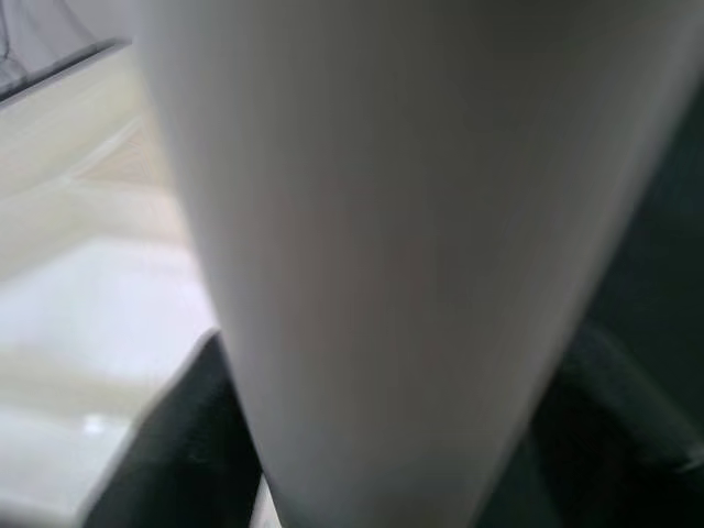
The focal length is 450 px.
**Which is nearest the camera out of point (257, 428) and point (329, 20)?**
point (329, 20)

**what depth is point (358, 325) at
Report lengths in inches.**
approximately 2.1 inches

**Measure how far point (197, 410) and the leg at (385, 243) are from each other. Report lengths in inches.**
approximately 1.4 inches

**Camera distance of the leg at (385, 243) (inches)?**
approximately 1.9 inches

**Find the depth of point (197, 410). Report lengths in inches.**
approximately 2.4 inches

